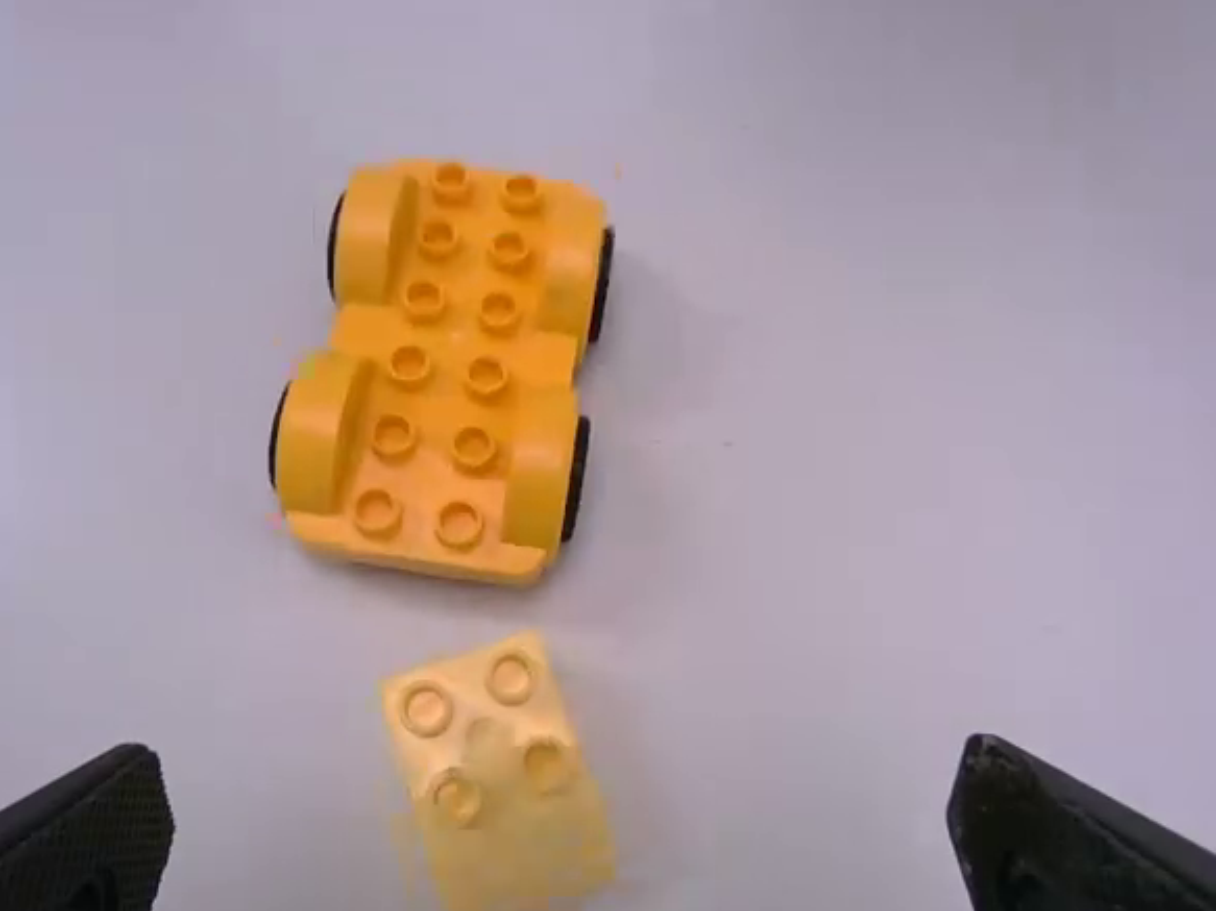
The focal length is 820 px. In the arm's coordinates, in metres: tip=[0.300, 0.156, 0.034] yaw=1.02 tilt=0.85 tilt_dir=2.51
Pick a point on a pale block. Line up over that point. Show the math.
Pale block: pixel (493, 784)
Going straight down, the gripper lands at: (529, 803)
Error right in the image ≈ -0.007 m
Error up in the image ≈ 0.004 m
Image right, in the arm's axes = (cos(yaw), sin(yaw)) = (cos(1.02), sin(1.02)) = (0.523, 0.852)
Image up, in the arm's axes = (-sin(yaw), cos(yaw)) = (-0.852, 0.523)
Move = error right · image right + error up · image up = -0.007 · (0.523, 0.852) + 0.004 · (-0.852, 0.523) = (-0.007, -0.004) m
New position = tip + move = (0.300, 0.156) + (-0.007, -0.004) = (0.293, 0.152) m
Length of the move = √((-0.007)² + (-0.004)²) = 0.008 m
Lined up to begin with (within 0.02 m)? 0.008 < 0.02, so yes
